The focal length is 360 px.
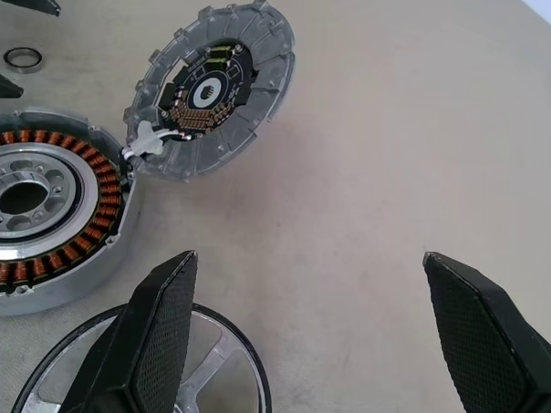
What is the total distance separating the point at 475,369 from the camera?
76 millimetres

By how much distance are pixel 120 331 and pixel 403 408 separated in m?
0.14

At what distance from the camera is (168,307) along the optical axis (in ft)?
0.26

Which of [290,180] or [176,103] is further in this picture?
[290,180]

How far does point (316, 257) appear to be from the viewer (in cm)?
18.8

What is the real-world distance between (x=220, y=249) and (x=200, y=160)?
5.5 centimetres

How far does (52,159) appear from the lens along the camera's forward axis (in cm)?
15.3

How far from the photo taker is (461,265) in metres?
0.09

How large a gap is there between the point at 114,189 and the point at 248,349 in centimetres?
8.9

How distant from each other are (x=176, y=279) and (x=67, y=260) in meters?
0.07

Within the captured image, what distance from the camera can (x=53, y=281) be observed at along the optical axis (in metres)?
0.12

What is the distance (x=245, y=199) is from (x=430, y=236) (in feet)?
0.37

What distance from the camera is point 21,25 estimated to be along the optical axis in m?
0.22

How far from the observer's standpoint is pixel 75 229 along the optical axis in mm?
140

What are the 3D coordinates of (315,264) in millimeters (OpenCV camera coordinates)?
(20, 30, 185)

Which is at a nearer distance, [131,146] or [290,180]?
[131,146]

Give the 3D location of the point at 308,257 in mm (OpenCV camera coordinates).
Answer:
(17, 26, 187)

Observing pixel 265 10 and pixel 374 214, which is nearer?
pixel 265 10

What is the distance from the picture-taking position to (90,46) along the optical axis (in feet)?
0.75

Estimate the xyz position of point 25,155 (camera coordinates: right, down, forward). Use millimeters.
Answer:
(-106, -22, 151)
